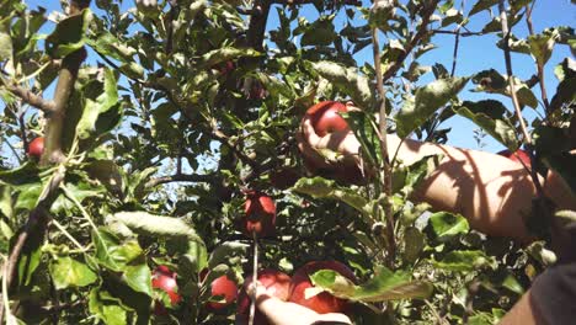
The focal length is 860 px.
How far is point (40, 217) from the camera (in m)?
0.796
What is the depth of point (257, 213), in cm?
116.4
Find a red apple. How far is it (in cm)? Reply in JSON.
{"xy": [324, 297], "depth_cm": 98.7}
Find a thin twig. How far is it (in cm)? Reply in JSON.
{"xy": [384, 147], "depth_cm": 84.2}
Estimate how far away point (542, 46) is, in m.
0.946
